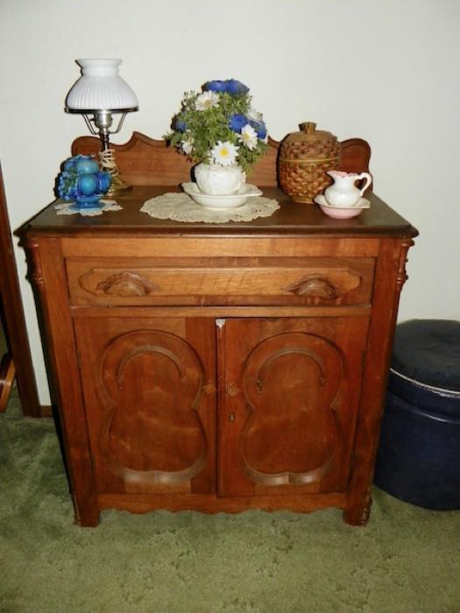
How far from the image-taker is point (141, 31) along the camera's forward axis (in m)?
1.59

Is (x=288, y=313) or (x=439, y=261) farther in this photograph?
(x=439, y=261)

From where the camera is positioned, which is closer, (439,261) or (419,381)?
(419,381)

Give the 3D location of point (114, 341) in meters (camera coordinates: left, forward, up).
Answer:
(0.33, 1.40, -0.10)

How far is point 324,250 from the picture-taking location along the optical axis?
129 centimetres

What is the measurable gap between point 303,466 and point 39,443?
112 centimetres

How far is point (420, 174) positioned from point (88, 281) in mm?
1251

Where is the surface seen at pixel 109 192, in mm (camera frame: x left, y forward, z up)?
(379, 1552, 361)

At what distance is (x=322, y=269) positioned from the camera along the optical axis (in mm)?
1312

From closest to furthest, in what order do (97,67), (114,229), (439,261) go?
(114,229), (97,67), (439,261)

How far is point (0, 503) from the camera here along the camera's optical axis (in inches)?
69.2

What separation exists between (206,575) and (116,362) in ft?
2.37

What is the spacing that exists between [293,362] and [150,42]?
1.13 meters

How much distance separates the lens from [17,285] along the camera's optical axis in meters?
1.93

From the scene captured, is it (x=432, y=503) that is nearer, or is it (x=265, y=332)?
(x=265, y=332)

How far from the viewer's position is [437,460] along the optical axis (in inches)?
64.7

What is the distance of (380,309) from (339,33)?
0.93 metres

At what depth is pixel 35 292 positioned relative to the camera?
1953 millimetres

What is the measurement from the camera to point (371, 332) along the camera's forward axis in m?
1.39

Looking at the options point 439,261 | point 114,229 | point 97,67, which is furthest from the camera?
point 439,261

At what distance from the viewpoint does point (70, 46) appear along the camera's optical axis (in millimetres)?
1607

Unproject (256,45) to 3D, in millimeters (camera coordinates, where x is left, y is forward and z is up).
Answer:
(-86, 1610, 854)

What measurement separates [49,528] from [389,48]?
77.5 inches
